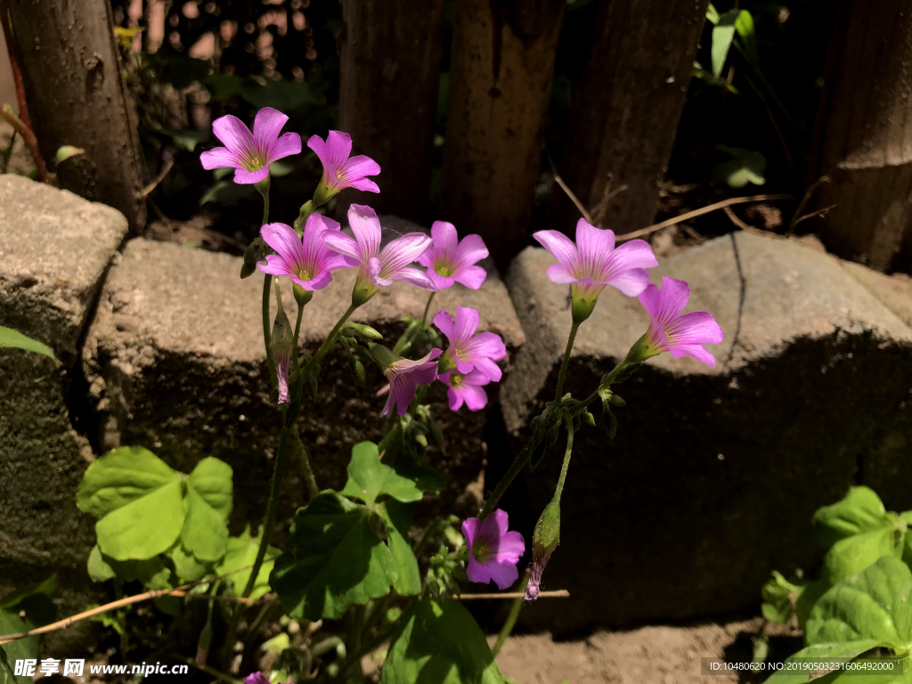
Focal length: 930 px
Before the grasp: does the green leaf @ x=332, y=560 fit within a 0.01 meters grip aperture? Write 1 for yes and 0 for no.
0
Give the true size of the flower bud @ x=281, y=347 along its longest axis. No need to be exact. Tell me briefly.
0.02 meters or so.
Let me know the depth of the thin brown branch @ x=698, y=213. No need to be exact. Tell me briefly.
Somewhere near 0.26 meters.
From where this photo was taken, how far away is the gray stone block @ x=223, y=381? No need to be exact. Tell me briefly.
Approximately 0.22 meters.
